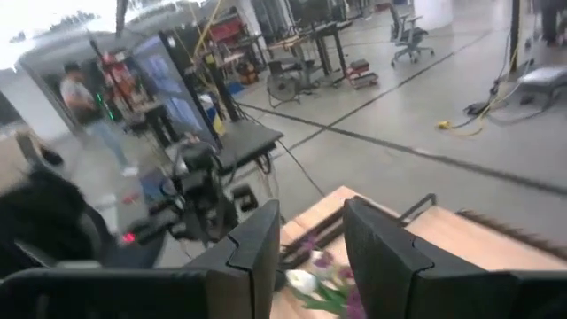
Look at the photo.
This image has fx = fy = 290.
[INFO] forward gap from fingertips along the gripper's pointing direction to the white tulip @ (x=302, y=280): 24 centimetres
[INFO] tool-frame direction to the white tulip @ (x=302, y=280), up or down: down
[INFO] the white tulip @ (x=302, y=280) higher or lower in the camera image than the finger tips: lower
